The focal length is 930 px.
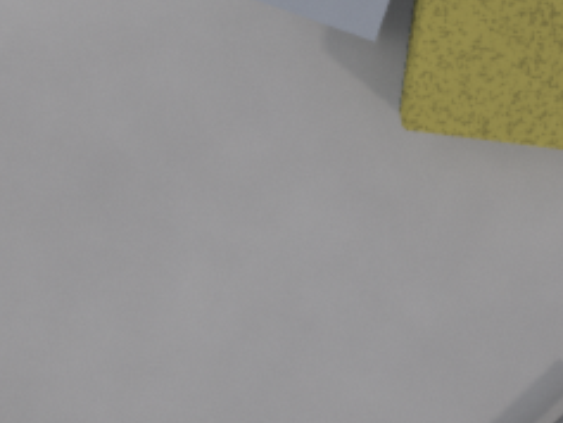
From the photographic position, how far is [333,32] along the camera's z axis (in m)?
0.35

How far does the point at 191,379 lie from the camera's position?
1.305ft

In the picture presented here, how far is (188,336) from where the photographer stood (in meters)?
0.39

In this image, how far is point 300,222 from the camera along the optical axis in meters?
0.38

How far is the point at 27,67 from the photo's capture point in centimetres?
37.0
